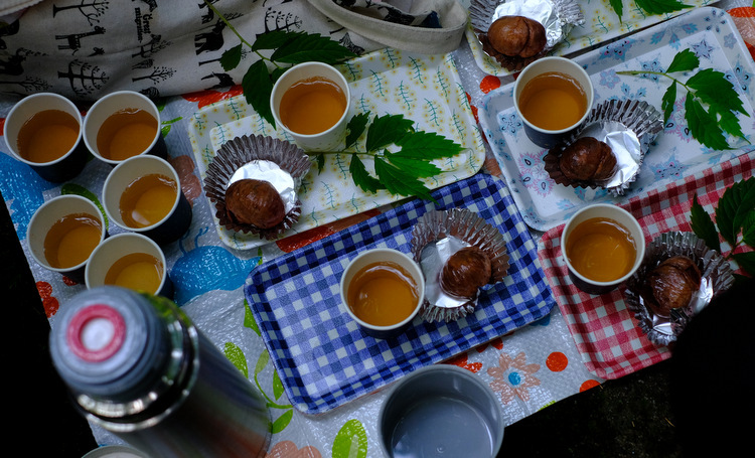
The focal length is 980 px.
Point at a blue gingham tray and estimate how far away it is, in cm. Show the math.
Location: (338, 340)
Edge pixels: (269, 346), (535, 247)
Apparent span = √((535 - 269)² + (346 - 247)²) = 284 px
True span ≈ 23.6 cm
Depth = focal length × true span / apparent span = 980 × 23.6 / 284 = 81.4 cm
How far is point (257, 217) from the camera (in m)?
0.806
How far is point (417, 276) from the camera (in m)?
0.786
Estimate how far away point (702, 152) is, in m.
0.851
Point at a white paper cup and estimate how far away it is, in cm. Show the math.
Location: (549, 67)
Edge pixels: (544, 147), (560, 57)
Apparent span = √((560 - 544)² + (147 - 57)²) = 91 px
True span ≈ 7.7 cm
Depth = focal length × true span / apparent span = 980 × 7.7 / 91 = 82.9 cm
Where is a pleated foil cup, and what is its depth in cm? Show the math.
Location: (621, 140)
Edge pixels: (557, 182), (657, 110)
Apparent span = √((657 - 557)² + (182 - 110)²) = 123 px
True span ≈ 10.6 cm
Depth = focal length × true span / apparent span = 980 × 10.6 / 123 = 84.5 cm
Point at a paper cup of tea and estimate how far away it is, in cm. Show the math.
Location: (553, 100)
Edge pixels: (542, 147), (563, 57)
Apparent span = √((563 - 542)² + (147 - 57)²) = 92 px
True span ≈ 7.9 cm
Depth = focal length × true span / apparent span = 980 × 7.9 / 92 = 84.2 cm
